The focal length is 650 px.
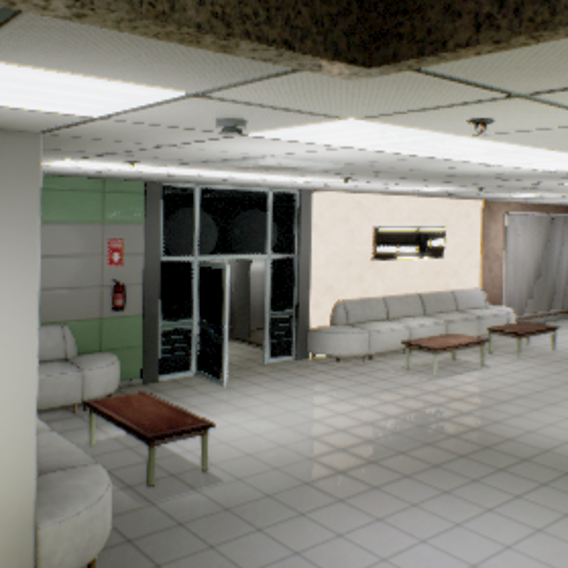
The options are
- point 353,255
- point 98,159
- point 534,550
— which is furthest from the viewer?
point 353,255

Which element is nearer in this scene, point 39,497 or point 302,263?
point 39,497

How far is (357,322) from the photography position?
13388 mm

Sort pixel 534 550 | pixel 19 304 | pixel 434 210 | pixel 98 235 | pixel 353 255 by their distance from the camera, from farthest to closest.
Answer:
pixel 434 210, pixel 353 255, pixel 98 235, pixel 534 550, pixel 19 304

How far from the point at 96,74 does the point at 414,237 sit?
505 inches

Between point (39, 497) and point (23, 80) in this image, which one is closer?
point (23, 80)

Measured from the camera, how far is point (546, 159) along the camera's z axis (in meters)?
5.49

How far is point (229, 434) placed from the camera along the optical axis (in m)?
8.45

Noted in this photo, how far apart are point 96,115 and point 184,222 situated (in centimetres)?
757

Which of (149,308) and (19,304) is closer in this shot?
(19,304)

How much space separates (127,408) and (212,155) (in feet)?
11.1

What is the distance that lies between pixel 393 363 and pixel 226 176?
5815 mm

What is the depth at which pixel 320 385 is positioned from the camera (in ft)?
35.9

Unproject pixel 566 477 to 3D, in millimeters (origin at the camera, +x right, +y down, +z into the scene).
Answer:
(3065, 2055, 7345)

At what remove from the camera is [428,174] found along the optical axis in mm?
7476

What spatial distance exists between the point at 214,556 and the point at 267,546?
18.2 inches

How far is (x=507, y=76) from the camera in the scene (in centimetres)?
235

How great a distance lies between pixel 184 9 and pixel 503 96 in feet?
5.65

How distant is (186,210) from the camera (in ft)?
36.1

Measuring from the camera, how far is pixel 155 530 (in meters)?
5.92

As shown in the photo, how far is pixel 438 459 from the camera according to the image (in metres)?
7.79

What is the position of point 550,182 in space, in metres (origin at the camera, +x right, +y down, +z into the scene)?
(3.51, -1.37, 8.52)

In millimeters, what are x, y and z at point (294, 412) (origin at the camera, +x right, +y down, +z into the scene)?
(141, 1767, 9451)
